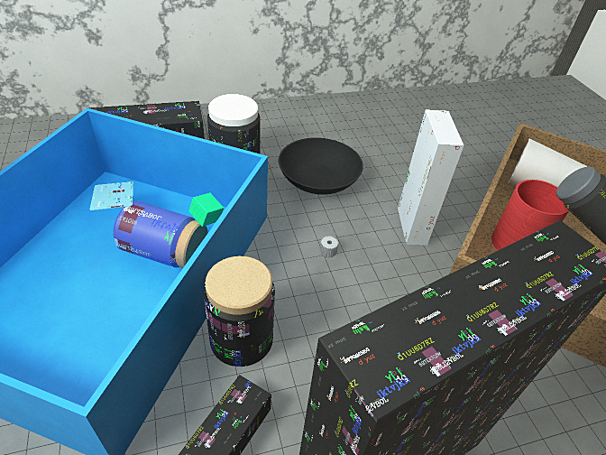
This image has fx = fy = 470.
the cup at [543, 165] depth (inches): 30.7
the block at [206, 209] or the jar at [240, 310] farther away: block
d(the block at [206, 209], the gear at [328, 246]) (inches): 7.3
